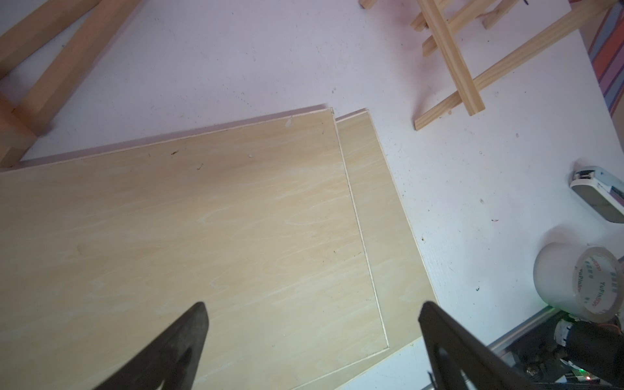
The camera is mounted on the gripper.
After going 10 centimetres forward, am I still short of the large pale wooden board near [217, 218]?
(A) Yes
(B) No
Answer: (A) Yes
My fingers vs the wooden easel near [440, 29]: how far apart, left to right?
(A) 14.2 centimetres left
(B) 14.2 centimetres right
Answer: (B) 14.2 centimetres right
In the gripper's own coordinates, how far up or down is the wooden easel near [440, 29] from its approach axis?
(A) 13.0 centimetres down
(B) 13.0 centimetres up
Answer: (B) 13.0 centimetres up
How far does the wooden easel near [440, 29] lie from the point of view of this shot?
(A) 24.2 centimetres
(B) 35.7 centimetres
(C) 52.7 centimetres
(D) 77.7 centimetres
Answer: (A) 24.2 centimetres
How far should the hand move laterally to line up with the large pale wooden board near [217, 218]?
(A) 11.5 centimetres left
(B) 11.5 centimetres right
Answer: (A) 11.5 centimetres left
